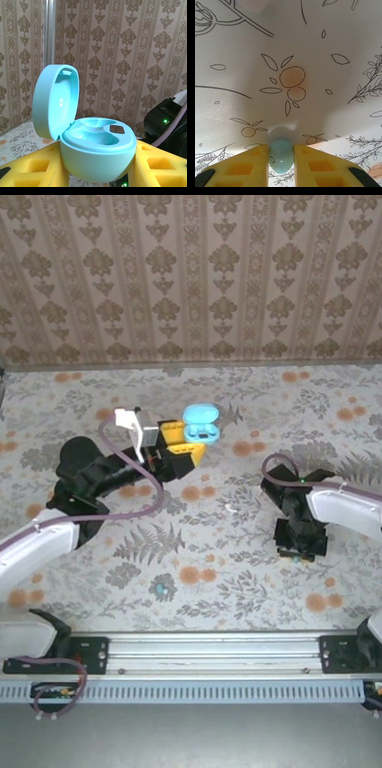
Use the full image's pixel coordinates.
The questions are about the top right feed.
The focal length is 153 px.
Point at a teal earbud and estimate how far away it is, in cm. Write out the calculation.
Pixel: (281, 155)
Edges: (281, 138), (281, 173)
Apparent size = 173 - 138 = 35 px
True size ≈ 2.0 cm
Depth = focal length × true size / apparent size = 153 × 2.0 / 35 = 8.7 cm
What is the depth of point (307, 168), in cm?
6.4
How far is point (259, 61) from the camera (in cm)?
7.1
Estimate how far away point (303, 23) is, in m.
0.06
